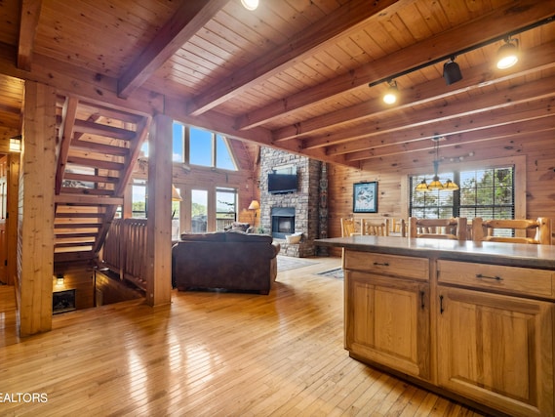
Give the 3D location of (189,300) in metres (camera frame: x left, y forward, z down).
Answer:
(1.13, 3.58, 1.18)

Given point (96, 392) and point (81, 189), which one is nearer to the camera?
point (96, 392)

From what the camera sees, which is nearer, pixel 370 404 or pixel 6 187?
pixel 370 404

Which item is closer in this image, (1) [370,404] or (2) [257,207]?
(1) [370,404]

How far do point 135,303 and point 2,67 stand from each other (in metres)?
2.65

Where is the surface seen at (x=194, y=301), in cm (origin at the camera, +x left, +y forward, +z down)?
(106, 354, 118)

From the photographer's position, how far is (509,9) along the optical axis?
1.94 meters

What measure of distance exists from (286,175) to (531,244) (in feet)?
20.4

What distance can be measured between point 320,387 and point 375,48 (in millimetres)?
2666

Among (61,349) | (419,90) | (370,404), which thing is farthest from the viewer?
(419,90)

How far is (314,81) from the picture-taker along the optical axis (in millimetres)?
3047

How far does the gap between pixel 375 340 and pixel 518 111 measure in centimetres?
387

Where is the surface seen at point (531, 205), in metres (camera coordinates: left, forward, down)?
(-4.62, 5.20, -0.05)

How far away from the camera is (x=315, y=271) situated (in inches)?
218

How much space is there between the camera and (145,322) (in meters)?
2.82

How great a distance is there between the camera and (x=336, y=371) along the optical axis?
2.02m

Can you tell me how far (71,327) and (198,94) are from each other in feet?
9.13

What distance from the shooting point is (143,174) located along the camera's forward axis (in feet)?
26.0

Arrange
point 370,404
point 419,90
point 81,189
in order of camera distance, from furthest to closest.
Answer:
point 81,189 > point 419,90 > point 370,404

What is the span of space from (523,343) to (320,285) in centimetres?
304

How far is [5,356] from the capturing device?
210cm

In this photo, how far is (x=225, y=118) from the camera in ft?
13.1

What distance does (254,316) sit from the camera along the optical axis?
3.04 m
